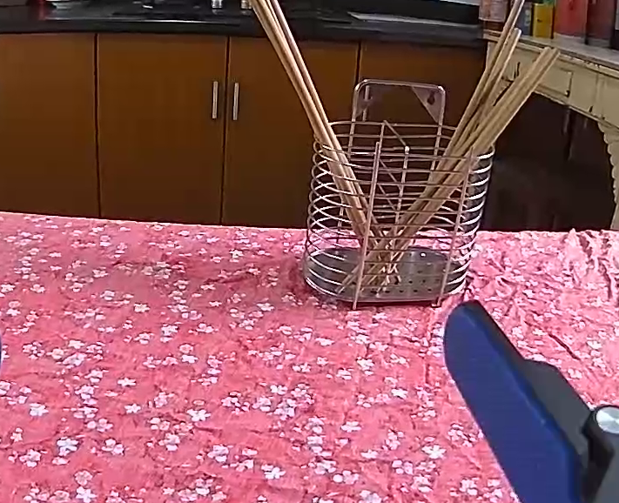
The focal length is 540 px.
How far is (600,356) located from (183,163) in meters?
1.338

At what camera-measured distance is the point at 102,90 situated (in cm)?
138.6

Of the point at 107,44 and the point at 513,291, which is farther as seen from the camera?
the point at 107,44

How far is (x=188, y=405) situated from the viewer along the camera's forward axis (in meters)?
0.315

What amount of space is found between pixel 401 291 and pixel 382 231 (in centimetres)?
5.5

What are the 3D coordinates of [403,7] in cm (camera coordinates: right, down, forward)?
(39.4, -93.2, 193.0)

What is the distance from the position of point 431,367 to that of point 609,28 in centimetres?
199.3

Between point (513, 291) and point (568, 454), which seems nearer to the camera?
point (568, 454)

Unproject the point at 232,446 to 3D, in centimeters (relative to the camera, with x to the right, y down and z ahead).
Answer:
(-4.0, 11.2, 29.0)

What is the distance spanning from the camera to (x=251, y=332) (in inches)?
15.38

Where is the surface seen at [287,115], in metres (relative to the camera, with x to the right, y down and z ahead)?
(-0.059, -0.389, 1.508)

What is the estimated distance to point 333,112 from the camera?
1529mm

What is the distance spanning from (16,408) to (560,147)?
1785 millimetres

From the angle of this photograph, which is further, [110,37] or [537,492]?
[110,37]

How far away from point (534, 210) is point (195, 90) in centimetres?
97.1

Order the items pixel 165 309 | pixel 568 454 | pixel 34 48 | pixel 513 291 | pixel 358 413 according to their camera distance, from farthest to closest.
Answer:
pixel 34 48
pixel 513 291
pixel 165 309
pixel 358 413
pixel 568 454

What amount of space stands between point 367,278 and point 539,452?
1.167 feet

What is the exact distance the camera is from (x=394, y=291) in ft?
1.469

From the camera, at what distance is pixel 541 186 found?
1285 millimetres

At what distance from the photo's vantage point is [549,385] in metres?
0.089

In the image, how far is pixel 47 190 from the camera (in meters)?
1.505

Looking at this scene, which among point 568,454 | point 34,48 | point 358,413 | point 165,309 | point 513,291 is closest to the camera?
point 568,454

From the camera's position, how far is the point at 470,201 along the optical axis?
423 millimetres
